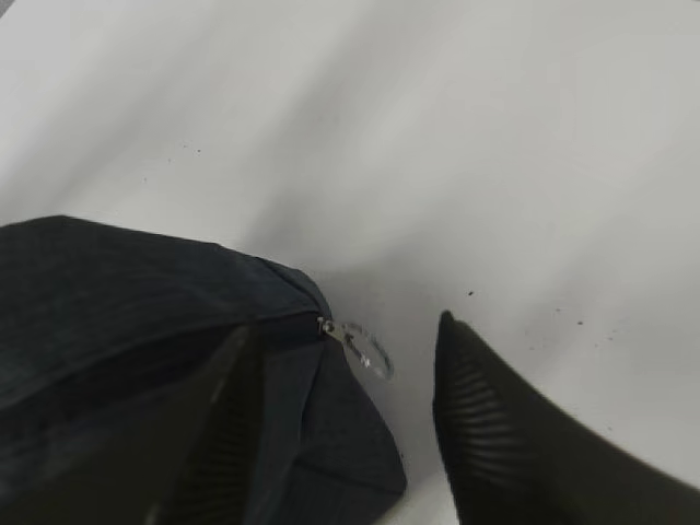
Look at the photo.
Who's farther from the camera here, pixel (627,466) or pixel (174,199)? Pixel (174,199)
Who's farther from the camera here, pixel (468,129) or pixel (533,358)? Pixel (468,129)
Who's farther from the camera here, pixel (36,98) or pixel (224,469)? Pixel (36,98)
Distance of pixel (559,255) from the lens? A rough figure will do. 27 cm
